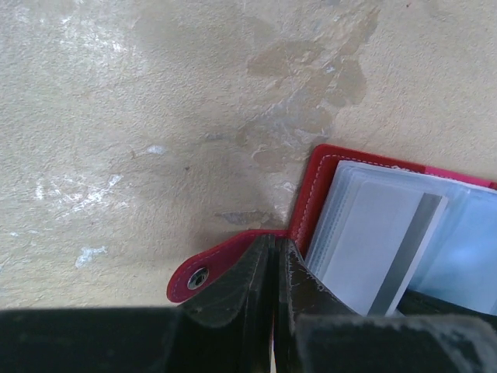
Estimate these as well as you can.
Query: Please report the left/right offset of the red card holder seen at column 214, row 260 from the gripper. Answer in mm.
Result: It's 27 mm left.
